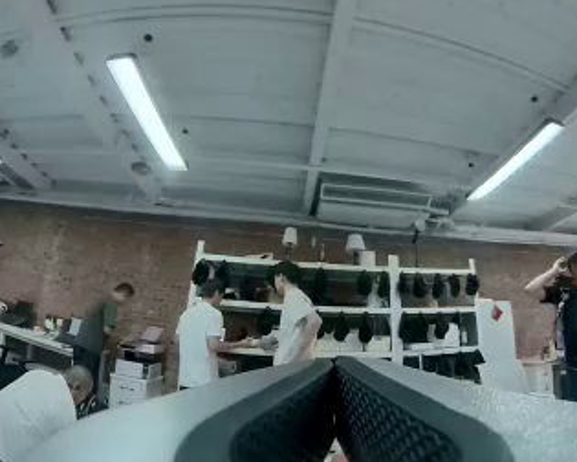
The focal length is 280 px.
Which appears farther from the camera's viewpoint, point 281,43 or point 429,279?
point 429,279

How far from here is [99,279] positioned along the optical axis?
10.491 feet

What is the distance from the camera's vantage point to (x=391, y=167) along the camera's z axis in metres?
2.769

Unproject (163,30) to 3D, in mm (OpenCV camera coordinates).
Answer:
(-878, -1311, 1565)

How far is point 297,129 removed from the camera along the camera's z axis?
2415mm

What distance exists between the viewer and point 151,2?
1368 mm

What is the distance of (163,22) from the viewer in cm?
150.9

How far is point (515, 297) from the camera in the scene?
3.152 metres

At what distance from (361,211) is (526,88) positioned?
2064mm

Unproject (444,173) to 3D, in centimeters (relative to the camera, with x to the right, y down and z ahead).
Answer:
(171.1, -63.9, 272.2)

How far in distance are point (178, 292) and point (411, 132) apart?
301.9 centimetres

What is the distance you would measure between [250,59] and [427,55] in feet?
4.036

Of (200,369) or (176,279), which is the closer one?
(200,369)

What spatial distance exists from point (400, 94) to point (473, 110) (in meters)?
0.669

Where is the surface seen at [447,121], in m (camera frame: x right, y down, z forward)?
(1.346, -0.942, 2.024)

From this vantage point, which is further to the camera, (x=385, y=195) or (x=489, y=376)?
(x=385, y=195)

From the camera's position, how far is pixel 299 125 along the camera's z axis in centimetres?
235.9

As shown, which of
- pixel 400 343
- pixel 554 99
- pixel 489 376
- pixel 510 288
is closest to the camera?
pixel 554 99

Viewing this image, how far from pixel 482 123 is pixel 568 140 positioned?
3.509 ft

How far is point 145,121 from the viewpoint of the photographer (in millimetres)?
1875

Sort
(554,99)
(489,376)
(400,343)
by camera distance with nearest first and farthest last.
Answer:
(554,99) → (489,376) → (400,343)

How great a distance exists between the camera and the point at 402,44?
4.839 ft

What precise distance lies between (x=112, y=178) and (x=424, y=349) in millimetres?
4210
